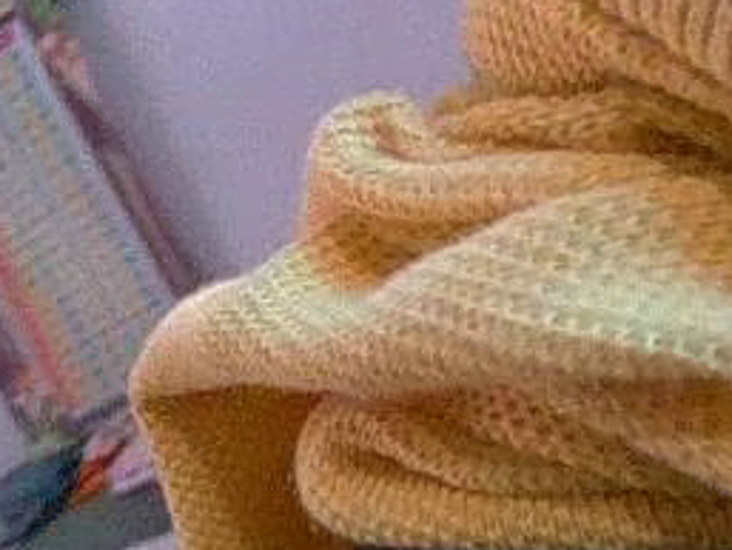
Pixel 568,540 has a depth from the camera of 6.1 cm.
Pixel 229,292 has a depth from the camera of 7.9 cm.
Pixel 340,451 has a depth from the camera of 7.0 cm.
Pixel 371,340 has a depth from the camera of 6.6 cm.
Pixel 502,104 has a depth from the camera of 6.9 cm.
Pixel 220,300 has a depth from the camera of 8.0 cm.
